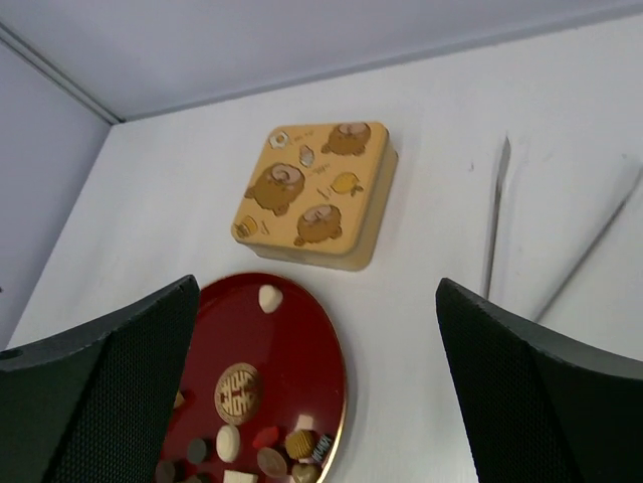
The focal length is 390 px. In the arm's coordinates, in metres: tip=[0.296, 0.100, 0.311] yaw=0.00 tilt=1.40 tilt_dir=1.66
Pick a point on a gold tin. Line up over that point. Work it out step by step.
Gold tin: at (313, 203)
Going straight down, the gripper lands at: (450, 394)
Offset right in the image ≈ -0.117 m
Offset up in the image ≈ 0.212 m
Image right, in the arm's axes = (cos(yaw), sin(yaw)) = (cos(0.00), sin(0.00)) = (1.000, 0.000)
Image up, in the arm's axes = (-sin(yaw), cos(yaw)) = (0.000, 1.000)
Move = offset right × image right + offset up × image up = -0.117 × (1.000, 0.000) + 0.212 × (0.000, 1.000) = (-0.117, 0.212) m
Target = tip + move = (0.296, 0.100) + (-0.117, 0.212) = (0.179, 0.312) m
Distance to move = √((-0.117)² + 0.212²) = 0.242 m
Already lined up (within 0.02 m)? 0.242 ≥ 0.02, so no
